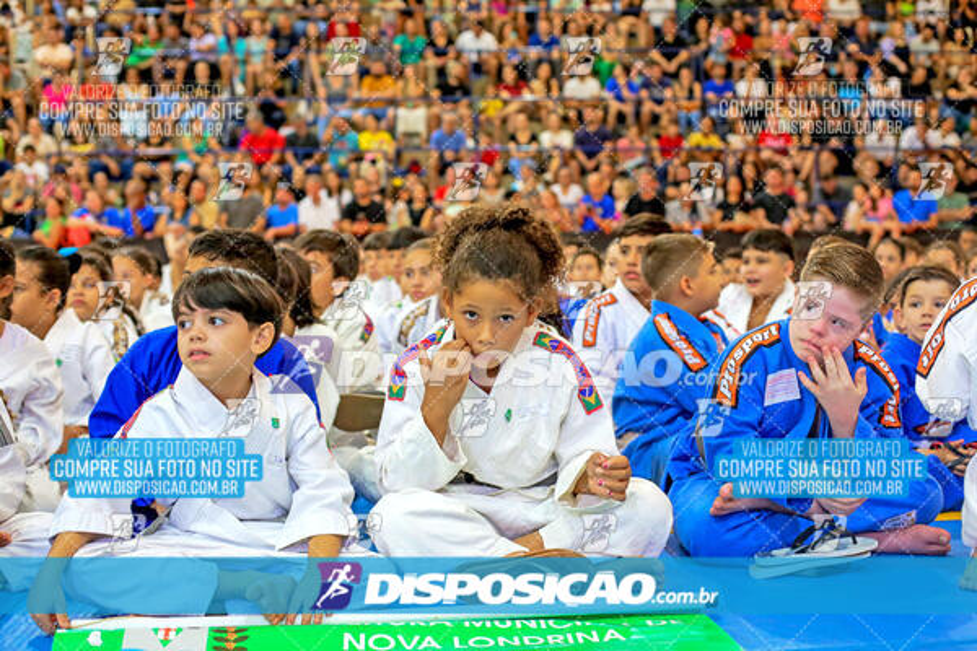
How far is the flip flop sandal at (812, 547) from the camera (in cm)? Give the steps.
Edge pixels: (748, 570), (877, 542)
Actual size ≈ 28.7 cm
Apparent size = √((877 − 748)² + (570 − 542)²) = 132 px
Focal length ≈ 1050 px
Depth = focal length × actual size ÷ apparent size = 1050 × 28.7 ÷ 132 = 228.3 cm
